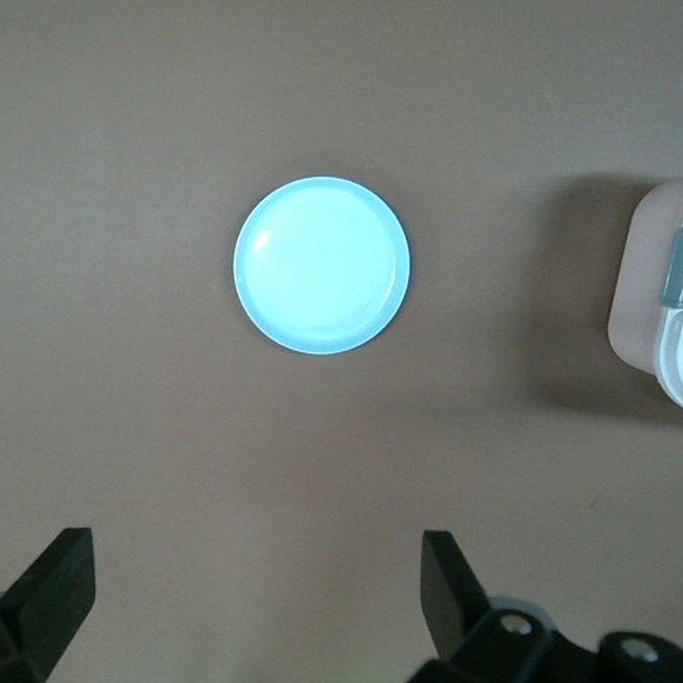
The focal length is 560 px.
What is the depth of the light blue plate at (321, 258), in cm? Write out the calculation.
Actual size: about 18.7 cm
Edges: (322, 177), (322, 354)
Apparent size = 354 - 177 = 177 px
Distance from the camera = focal length * actual size / apparent size = 560 * 18.7 / 177 = 59.2 cm
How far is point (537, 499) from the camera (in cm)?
64.1
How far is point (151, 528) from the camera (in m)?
0.664
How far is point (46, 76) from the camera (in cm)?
58.8
